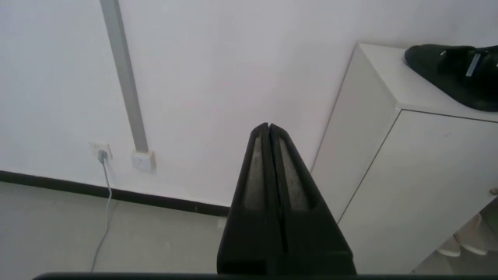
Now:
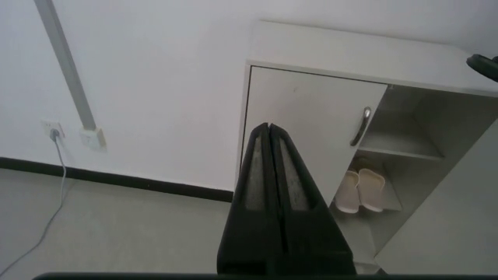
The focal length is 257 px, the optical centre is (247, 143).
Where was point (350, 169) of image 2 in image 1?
hidden
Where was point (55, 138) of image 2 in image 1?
[103, 160]
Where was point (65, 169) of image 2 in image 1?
[111, 190]
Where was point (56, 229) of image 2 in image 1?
[106, 258]
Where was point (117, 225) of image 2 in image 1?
[169, 253]
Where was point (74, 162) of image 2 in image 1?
[119, 183]
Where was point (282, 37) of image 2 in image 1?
[403, 66]
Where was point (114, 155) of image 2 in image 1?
[165, 178]
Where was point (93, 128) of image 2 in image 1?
[146, 151]
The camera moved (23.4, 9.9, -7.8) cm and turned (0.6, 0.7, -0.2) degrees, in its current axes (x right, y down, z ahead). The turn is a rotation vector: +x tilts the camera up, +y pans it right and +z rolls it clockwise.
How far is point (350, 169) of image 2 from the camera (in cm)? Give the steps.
Match in image 1: hidden, so can't triangulate
Depth ≈ 88.3 cm
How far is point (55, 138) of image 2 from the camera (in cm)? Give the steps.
Match in image 1: (103, 160)
Lens distortion: small
Corrected for the turn = (103, 160) rotated by (-0.6, -0.7, 0.2) degrees = (99, 162)
Shift in x = 99 - 55 = 44 px
Pixels from centre = 99 - 247 = -148 px
Depth = (focal length · move right - pixels from centre · move ahead) / shift = (257 · 23.4 - (-148) · (-7.8)) / 44 = (6013.8 - 1154.4) / 44 = 4859.4 / 44 = 110.4 cm
